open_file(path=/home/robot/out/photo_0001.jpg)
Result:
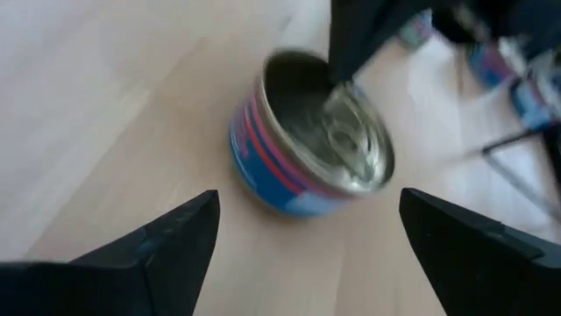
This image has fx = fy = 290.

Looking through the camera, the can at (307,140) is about 13.6 cm away.
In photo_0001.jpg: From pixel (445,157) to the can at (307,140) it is 22.6 cm.
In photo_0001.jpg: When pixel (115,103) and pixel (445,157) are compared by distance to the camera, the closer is pixel (115,103).
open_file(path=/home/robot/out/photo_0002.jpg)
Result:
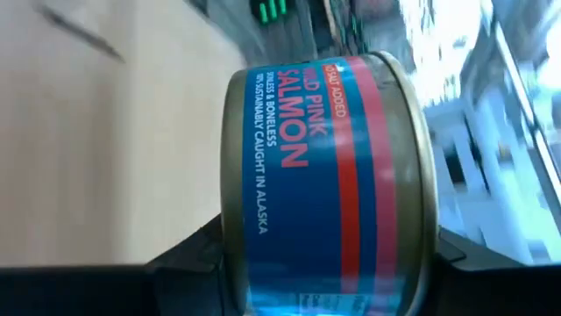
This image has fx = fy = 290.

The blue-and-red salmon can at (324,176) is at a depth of 6.3 cm.
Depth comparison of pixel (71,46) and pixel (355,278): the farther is pixel (71,46).
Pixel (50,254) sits 27.9 cm from the camera.
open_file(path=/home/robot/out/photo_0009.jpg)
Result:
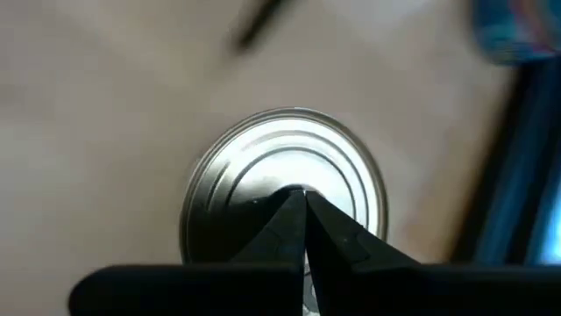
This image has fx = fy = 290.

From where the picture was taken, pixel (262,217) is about 13.9 cm away.
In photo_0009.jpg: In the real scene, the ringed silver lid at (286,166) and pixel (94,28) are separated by 10.2 cm, point to point.
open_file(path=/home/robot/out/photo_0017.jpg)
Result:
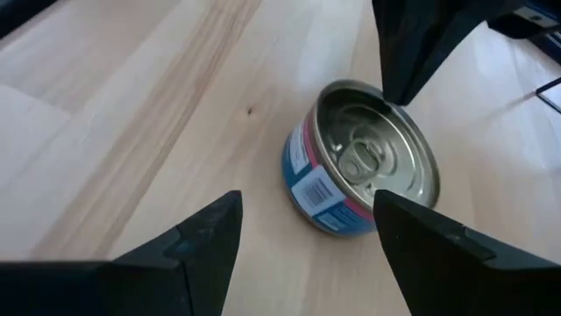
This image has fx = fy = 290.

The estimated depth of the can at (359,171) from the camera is 15.0 cm.
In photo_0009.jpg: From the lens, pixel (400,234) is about 17.9 cm away.
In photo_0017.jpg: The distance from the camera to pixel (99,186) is 13.2 cm.
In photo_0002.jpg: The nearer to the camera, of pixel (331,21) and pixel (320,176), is pixel (320,176).
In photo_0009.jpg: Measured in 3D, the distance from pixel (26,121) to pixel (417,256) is 21.7 cm.
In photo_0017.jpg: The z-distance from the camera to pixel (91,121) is 14.2 cm.
